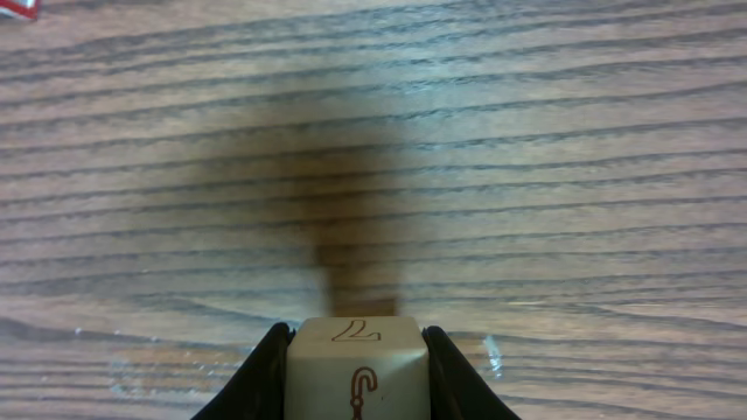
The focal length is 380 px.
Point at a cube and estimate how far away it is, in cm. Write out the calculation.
Location: (356, 359)
Edges: (286, 368), (427, 368)
Size in pixels = 427 - 286 = 141 px
True size: about 2.9 cm
Depth = focal length * true size / size in pixels = 380 * 2.9 / 141 = 7.8 cm
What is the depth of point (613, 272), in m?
0.13
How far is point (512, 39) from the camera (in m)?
0.11
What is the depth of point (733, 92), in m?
0.12
